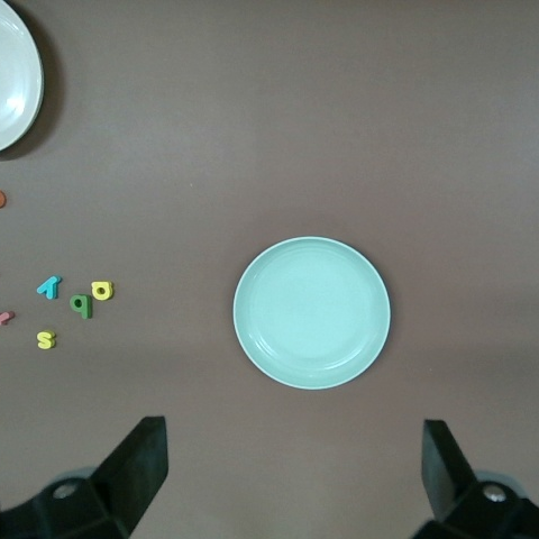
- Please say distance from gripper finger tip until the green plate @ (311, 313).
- 40.5 centimeters
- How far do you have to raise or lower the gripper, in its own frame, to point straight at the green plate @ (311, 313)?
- 4.3 centimeters down
